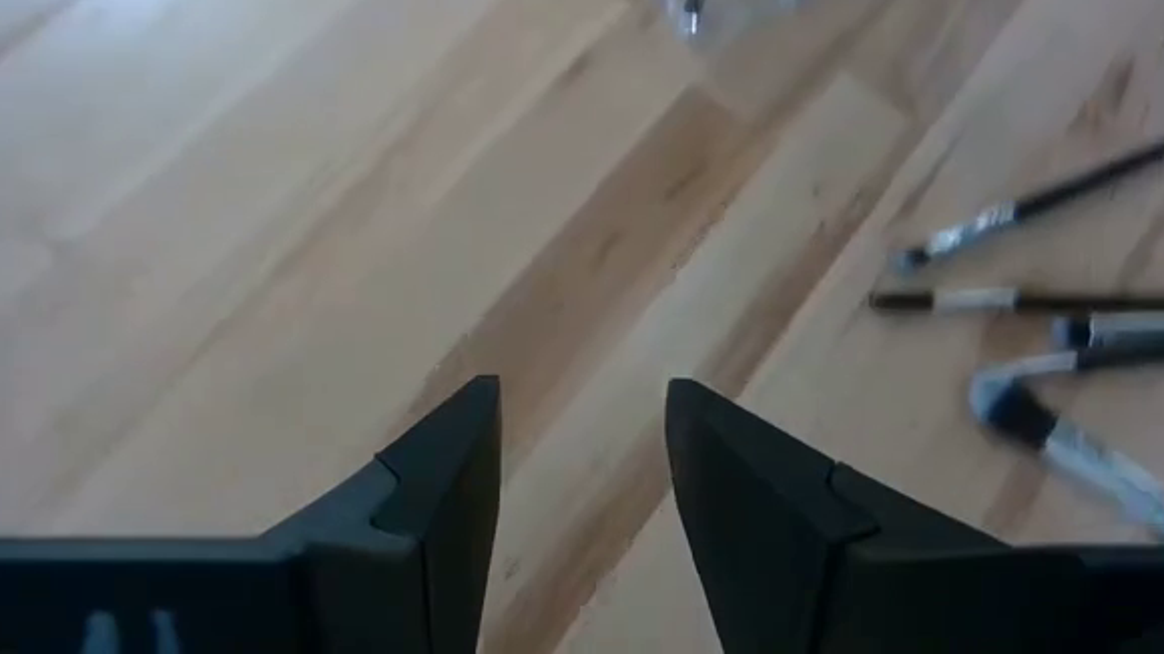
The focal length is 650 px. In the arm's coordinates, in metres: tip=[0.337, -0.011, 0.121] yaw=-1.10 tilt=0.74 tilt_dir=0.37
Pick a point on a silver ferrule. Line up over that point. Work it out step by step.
Silver ferrule: at (998, 215)
Where the gripper would land: (536, 486)
Offset right in the image ≈ 0.181 m
Offset up in the image ≈ 0.102 m
Image right, in the arm's axes = (cos(yaw), sin(yaw)) = (cos(-1.10), sin(-1.10)) = (0.454, -0.891)
Image up, in the arm's axes = (-sin(yaw), cos(yaw)) = (0.891, 0.454)
Move = offset right * image right + offset up * image up = 0.181 * (0.454, -0.891) + 0.102 * (0.891, 0.454) = (0.173, -0.115) m
Goal = tip + move = (0.337, -0.011) + (0.173, -0.115) = (0.510, -0.126) m
Distance to move = sqrt(0.173^2 + (-0.115)^2) = 0.208 m
Lined up before moving (within 0.02 m)? 0.208 >= 0.02, so no
